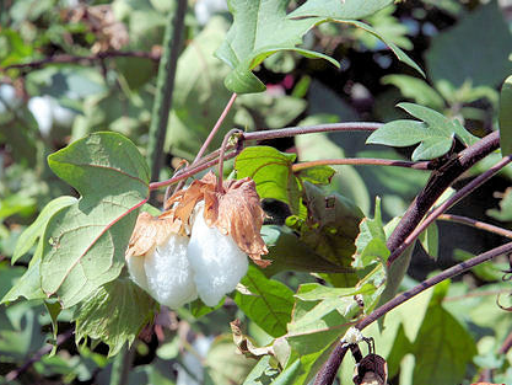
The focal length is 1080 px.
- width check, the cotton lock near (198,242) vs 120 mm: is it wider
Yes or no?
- No
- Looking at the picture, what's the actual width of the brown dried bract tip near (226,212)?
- About 23 mm
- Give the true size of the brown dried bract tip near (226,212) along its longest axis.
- About 41 mm
